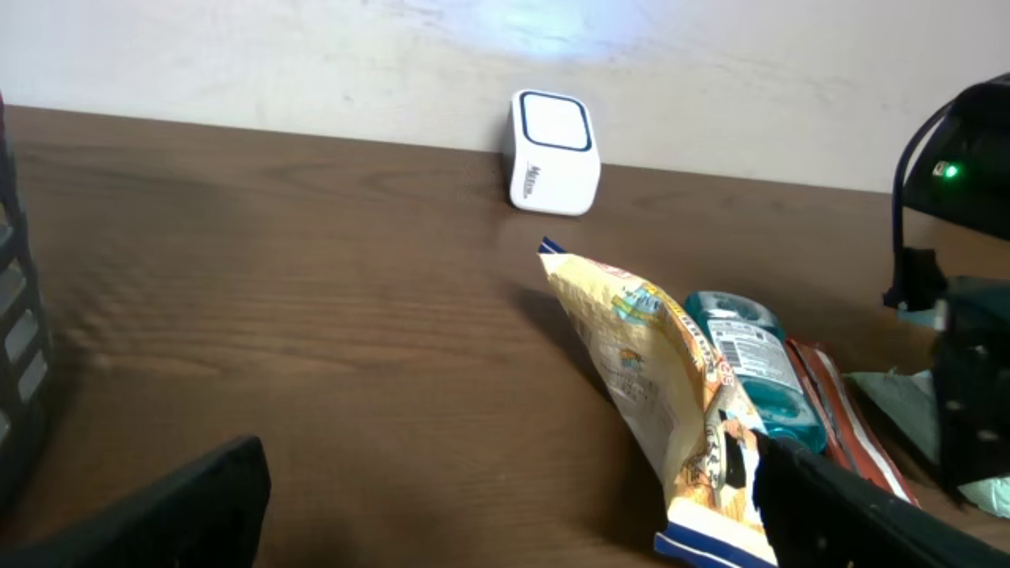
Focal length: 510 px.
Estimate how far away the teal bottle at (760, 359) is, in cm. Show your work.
Actual size ~ 13.2 cm
Edges: (716, 292), (822, 451)
Size in the image = sqrt((822 - 716)**2 + (451 - 292)**2) = 191 px
Depth = focal length * actual size / size in the image = 510 * 13.2 / 191 = 35.2 cm
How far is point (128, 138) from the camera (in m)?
0.474
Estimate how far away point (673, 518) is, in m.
0.184
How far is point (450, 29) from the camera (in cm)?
53.2
